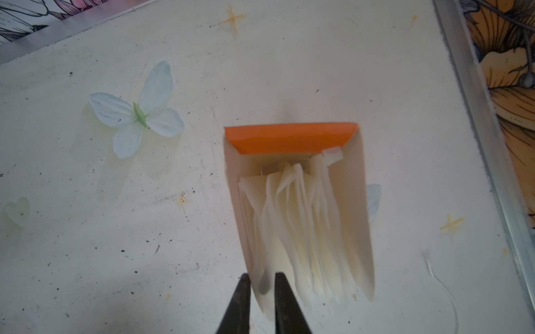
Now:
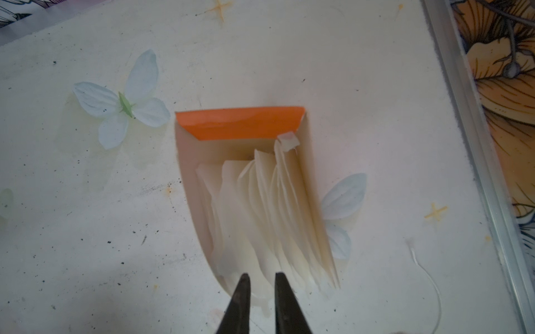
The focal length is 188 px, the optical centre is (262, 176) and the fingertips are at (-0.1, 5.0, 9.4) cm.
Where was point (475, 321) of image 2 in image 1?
out of view
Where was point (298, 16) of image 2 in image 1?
[312, 27]
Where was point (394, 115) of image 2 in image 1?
[408, 126]
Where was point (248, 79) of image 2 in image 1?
[261, 89]
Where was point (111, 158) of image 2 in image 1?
[126, 167]
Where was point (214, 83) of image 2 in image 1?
[227, 93]
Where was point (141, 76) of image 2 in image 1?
[156, 87]
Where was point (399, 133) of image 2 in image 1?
[414, 143]
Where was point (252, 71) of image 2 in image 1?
[265, 82]
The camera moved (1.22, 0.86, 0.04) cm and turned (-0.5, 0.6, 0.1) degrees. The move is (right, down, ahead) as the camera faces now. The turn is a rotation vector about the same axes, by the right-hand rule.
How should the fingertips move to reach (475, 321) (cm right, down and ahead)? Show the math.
In image 1: out of view, so can't triangulate
Depth by eye ~ 18.8 cm
Right of the camera ~ 21.5 cm
Down from the camera ~ 13.6 cm
From the fingertips = (right, down, depth) - fingertips = (21.5, 13.6, 18.8) - (-0.1, 5.0, 9.4) = (21.6, 8.6, 9.4) cm
Between the fingers? no
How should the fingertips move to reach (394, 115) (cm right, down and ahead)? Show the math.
In image 1: (408, 126)
Lens distortion: small
Corrected for the turn = (408, 126) rotated by (0.5, -0.6, -0.1) degrees = (405, 124)
Shift in x = 405 - 394 = 11 px
Pixels from centre = 405 - 262 = 143 px
Depth = (focal length * move right - pixels from centre * move ahead) / shift = (188 * 1.22 - 143 * 0.04) / 11 = (229.36 - 5.72) / 11 = 223.64 / 11 = 20.3 cm
Right of the camera ~ 14.3 cm
Down from the camera ~ -6.2 cm
From the fingertips = (right, down, depth) - fingertips = (14.3, -6.2, 20.3) - (-0.1, 5.0, 9.4) = (14.4, -11.2, 10.9) cm
Between the fingers? no
